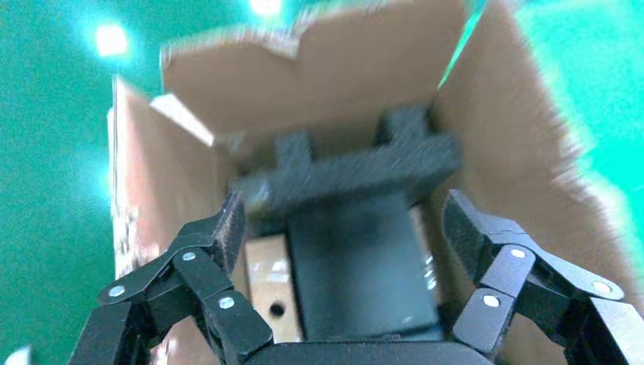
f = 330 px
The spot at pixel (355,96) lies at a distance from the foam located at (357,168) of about 8 cm.
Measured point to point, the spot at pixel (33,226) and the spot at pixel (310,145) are 39 cm apart.
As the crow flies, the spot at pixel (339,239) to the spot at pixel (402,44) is 24 cm.
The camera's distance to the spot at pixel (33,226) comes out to 44 cm.
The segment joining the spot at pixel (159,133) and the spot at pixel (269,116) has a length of 11 cm.
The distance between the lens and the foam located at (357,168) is 37 cm.
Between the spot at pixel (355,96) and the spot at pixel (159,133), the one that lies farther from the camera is the spot at pixel (355,96).
